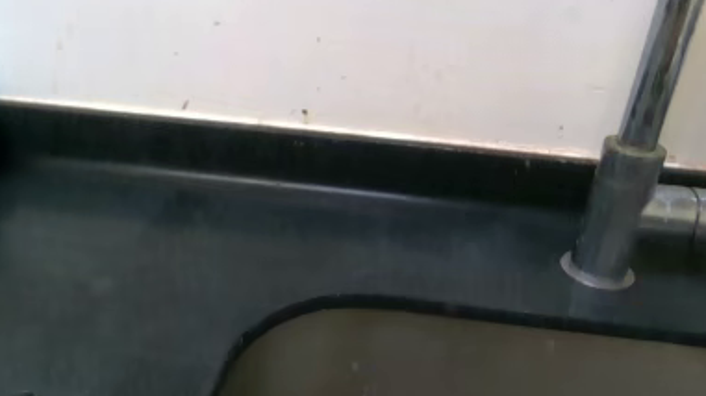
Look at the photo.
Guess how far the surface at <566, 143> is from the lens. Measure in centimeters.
Around 50.4 centimeters.
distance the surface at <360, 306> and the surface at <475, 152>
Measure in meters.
Around 0.183 meters.
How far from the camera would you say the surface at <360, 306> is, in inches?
Around 15.1 inches.
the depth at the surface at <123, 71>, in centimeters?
Around 51.8 centimeters.
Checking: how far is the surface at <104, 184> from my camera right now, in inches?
Around 19.5 inches.
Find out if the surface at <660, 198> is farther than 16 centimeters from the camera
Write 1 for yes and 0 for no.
1
